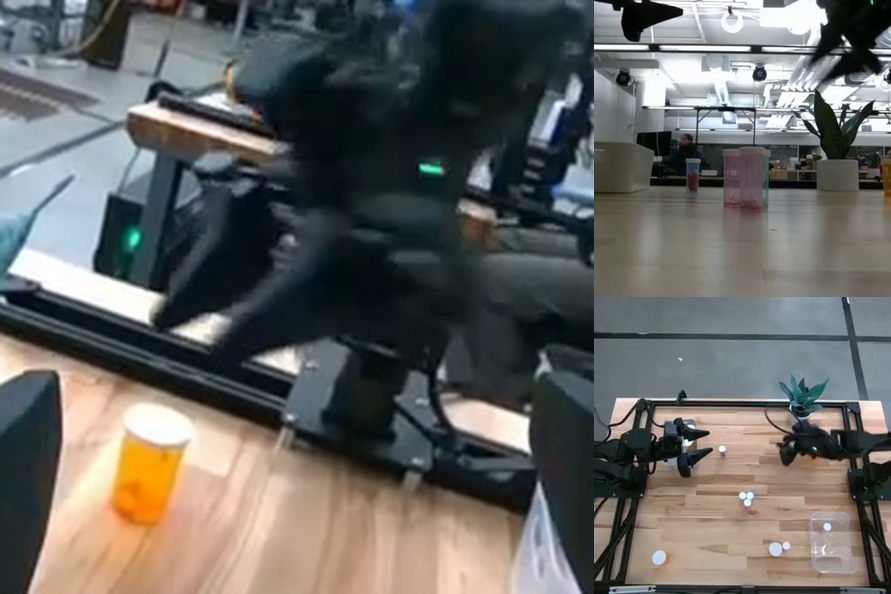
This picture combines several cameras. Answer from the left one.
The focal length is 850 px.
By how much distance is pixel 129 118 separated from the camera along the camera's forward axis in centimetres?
176.9

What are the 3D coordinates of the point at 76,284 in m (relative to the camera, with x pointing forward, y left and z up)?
(0.858, 0.228, 0.013)

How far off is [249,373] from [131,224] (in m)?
1.518

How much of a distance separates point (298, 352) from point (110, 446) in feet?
0.843

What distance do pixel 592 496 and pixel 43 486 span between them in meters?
0.062

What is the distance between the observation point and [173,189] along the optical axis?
1.961m

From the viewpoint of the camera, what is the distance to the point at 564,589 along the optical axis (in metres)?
0.546

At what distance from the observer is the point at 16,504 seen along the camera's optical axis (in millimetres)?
89

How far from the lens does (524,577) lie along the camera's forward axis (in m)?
0.602

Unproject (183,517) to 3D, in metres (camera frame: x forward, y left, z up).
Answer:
(0.598, 0.081, -0.155)

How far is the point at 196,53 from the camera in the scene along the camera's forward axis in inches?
195.41

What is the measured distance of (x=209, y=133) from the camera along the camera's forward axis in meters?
1.743

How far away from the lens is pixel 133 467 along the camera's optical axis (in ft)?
1.878

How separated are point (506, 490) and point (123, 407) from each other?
32.6cm

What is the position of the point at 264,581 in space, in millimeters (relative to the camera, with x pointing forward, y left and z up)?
(560, 23, -187)

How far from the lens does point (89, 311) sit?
0.807 m
